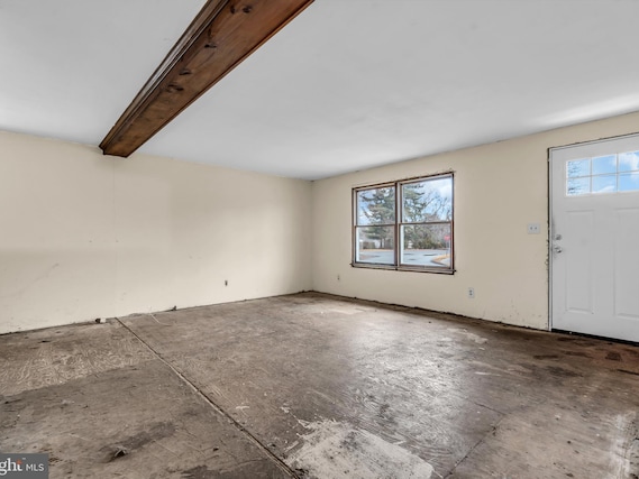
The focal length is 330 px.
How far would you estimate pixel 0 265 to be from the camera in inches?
157

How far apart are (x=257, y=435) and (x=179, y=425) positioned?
51 cm

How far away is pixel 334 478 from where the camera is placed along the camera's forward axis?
1548 mm

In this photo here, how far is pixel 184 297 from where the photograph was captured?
17.6ft

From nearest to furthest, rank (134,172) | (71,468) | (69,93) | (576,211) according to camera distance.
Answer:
(71,468), (69,93), (576,211), (134,172)

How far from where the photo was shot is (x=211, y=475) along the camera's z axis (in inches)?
62.3

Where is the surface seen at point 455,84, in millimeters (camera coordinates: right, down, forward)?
(1133, -1288, 2685)

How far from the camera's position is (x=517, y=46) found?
214cm

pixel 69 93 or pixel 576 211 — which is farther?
pixel 576 211

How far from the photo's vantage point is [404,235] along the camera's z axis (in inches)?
217

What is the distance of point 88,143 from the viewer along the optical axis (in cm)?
450

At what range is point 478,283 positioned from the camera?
14.6ft

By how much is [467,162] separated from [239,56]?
11.8 feet

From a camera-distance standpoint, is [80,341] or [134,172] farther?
[134,172]

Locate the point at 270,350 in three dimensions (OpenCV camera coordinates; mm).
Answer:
(-494, 1125, 3337)

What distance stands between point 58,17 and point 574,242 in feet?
16.1

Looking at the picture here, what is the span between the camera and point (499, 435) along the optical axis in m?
1.84

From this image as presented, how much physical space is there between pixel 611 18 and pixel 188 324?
4.87 m

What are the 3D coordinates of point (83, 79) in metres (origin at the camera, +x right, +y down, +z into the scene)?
(-1.87, -1.28, 2.67)

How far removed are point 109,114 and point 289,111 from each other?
6.12ft

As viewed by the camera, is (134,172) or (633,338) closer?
(633,338)

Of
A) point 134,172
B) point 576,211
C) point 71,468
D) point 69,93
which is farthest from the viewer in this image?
point 134,172

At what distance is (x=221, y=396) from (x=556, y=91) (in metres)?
3.69
